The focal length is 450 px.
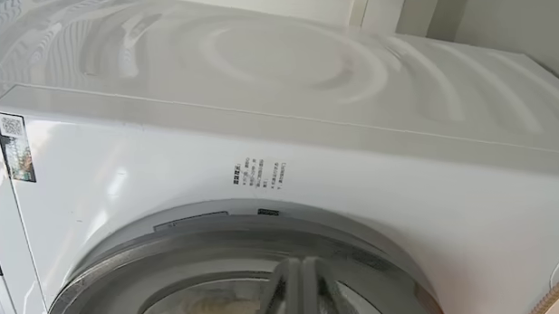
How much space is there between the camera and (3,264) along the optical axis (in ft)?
1.601

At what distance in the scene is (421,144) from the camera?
0.429 meters

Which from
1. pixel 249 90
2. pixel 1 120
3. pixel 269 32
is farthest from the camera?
pixel 269 32

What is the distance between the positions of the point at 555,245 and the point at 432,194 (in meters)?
0.162

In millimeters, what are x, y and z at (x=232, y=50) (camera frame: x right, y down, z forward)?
(-59, -132, 571)

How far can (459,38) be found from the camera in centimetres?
110.8

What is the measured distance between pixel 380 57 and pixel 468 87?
125 mm

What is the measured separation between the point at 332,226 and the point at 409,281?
0.326 feet

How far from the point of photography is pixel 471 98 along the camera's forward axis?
0.551 m

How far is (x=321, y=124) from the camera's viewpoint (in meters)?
0.438

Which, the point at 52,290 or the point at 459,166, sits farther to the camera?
the point at 52,290

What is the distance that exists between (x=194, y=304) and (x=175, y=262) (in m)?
0.130

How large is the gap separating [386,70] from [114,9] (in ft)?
1.259

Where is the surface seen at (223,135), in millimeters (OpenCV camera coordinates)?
(-50, -18, 404)

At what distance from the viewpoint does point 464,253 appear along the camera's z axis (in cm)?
47.1

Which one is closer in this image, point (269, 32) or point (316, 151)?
point (316, 151)

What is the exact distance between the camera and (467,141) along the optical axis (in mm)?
445

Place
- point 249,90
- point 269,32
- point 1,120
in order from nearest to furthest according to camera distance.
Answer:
point 1,120 < point 249,90 < point 269,32

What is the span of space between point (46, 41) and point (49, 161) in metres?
0.177

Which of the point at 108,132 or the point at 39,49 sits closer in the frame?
the point at 108,132

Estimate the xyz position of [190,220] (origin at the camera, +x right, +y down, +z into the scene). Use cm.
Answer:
(-8.2, 6.0, 41.0)

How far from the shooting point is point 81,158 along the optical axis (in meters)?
0.415

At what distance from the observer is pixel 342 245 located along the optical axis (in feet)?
1.338
